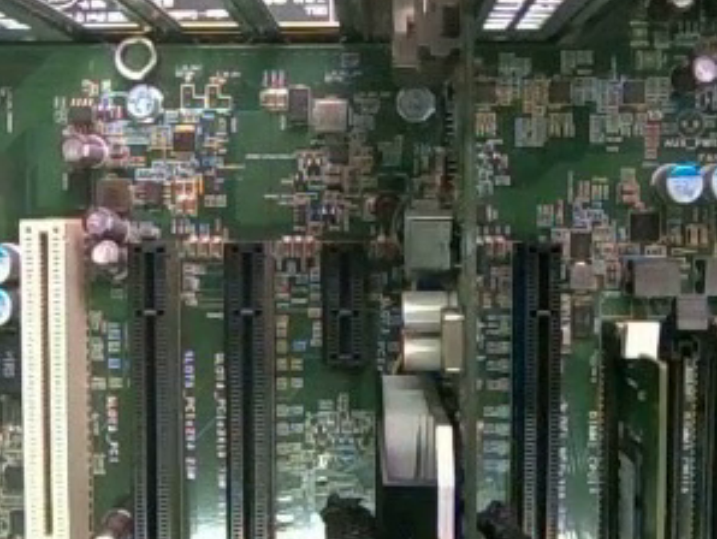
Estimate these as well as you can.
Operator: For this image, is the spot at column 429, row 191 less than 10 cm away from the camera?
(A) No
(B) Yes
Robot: A
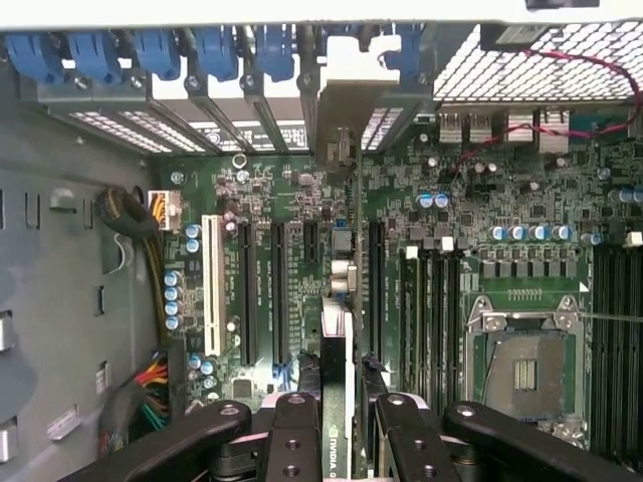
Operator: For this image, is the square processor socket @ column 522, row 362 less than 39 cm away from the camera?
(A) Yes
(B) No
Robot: A
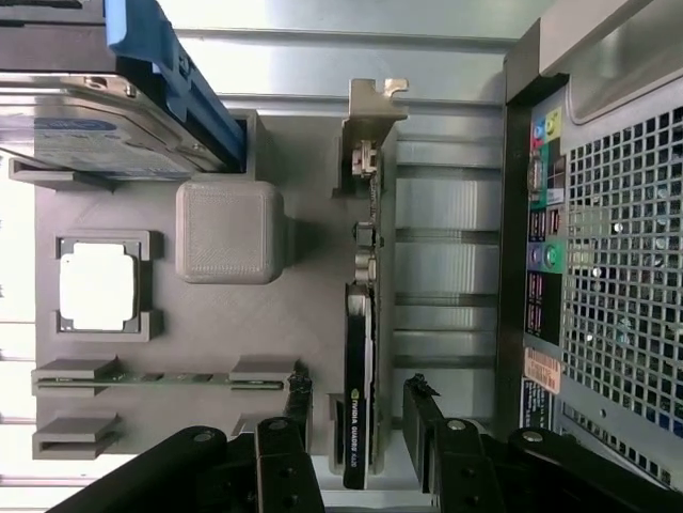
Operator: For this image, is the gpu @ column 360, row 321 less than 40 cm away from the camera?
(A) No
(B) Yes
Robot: B
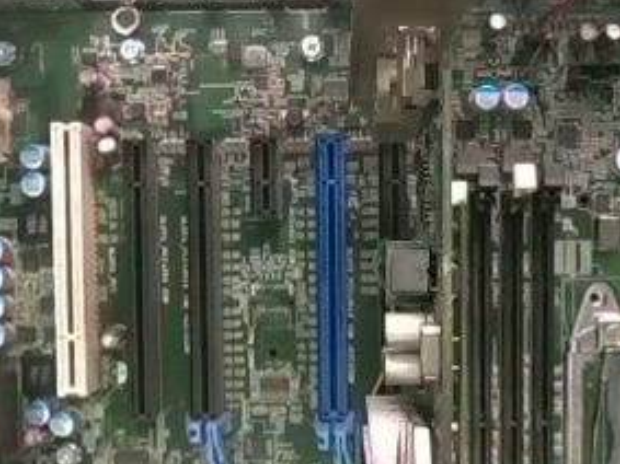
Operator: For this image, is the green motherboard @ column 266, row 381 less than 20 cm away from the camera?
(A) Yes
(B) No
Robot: B
